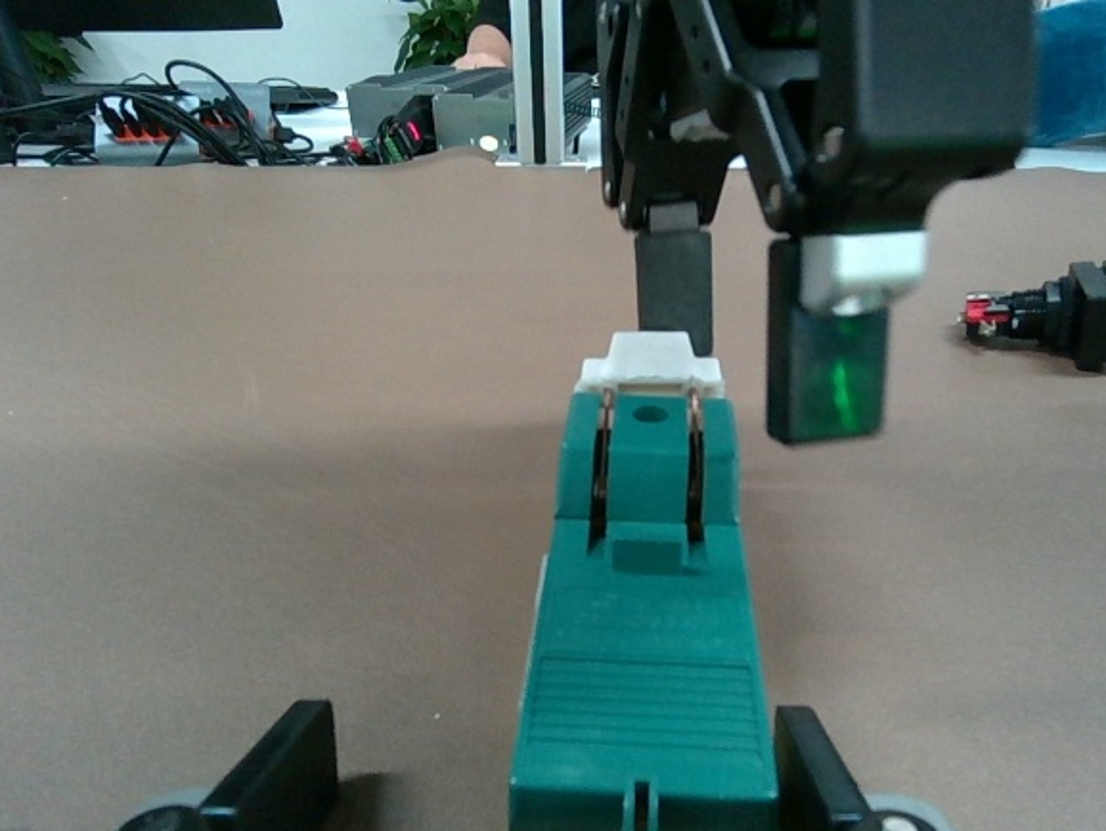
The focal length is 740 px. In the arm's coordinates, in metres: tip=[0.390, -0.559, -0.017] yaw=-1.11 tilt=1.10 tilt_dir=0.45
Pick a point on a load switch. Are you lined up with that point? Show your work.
Load switch: pixel (643, 651)
Spot straight below the gripper: (556, 748)
Error right in the picture: about 0.017 m
Error up in the picture: about -0.006 m (measured parallel to the ground, though from here the point appears above the landing spot)
Picture right, in the arm's axes = (cos(yaw), sin(yaw)) = (cos(-1.11), sin(-1.11)) = (0.445, -0.896)
Picture up, in the arm's axes = (-sin(yaw), cos(yaw)) = (0.896, 0.445)
Move = error right * picture right + error up * picture up = 0.017 * (0.445, -0.896) + (-0.006) * (0.896, 0.445) = (0.002, -0.018) m
New position = tip + move = (0.390, -0.559) + (0.002, -0.018) = (0.392, -0.577) m
Distance to move = sqrt(0.002^2 + (-0.018)^2) = 0.018 m
Lined up (within 0.02 m)? 0.018 < 0.02, so yes
